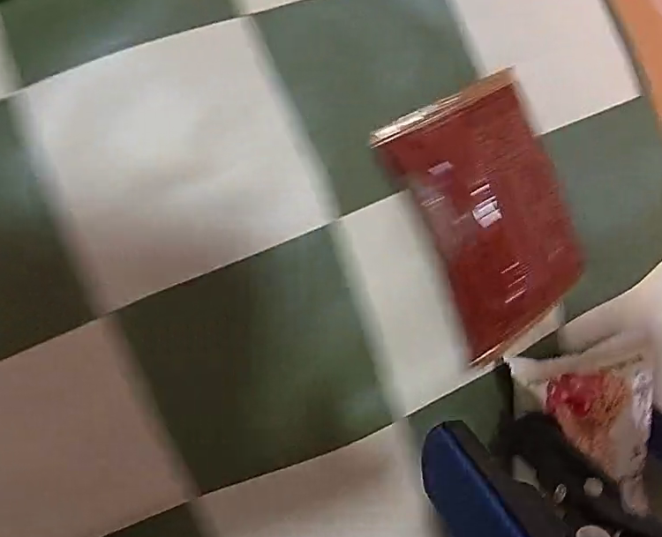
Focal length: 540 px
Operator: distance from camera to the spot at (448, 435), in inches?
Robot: Approx. 4 in
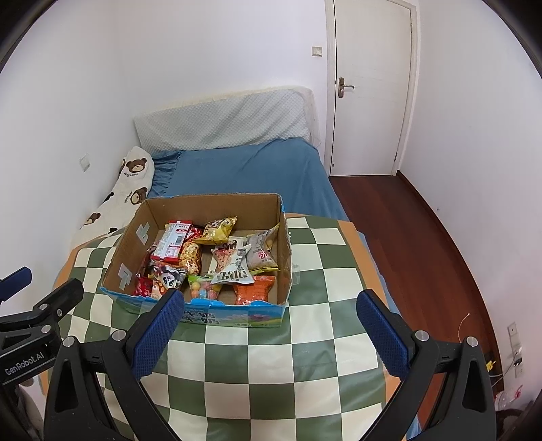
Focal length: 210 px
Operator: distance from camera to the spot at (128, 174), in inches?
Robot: Approx. 49 in
